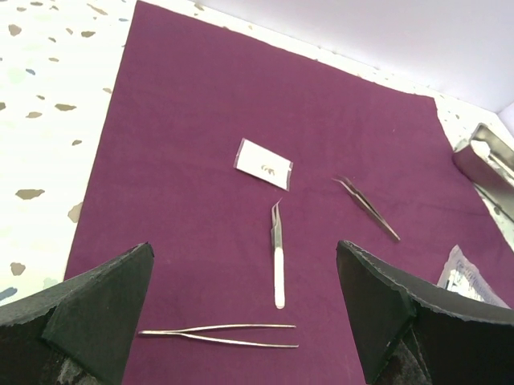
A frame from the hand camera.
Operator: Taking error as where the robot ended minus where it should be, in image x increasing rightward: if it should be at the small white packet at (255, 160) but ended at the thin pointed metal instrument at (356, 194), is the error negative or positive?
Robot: positive
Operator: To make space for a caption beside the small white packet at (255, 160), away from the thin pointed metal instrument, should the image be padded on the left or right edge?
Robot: left
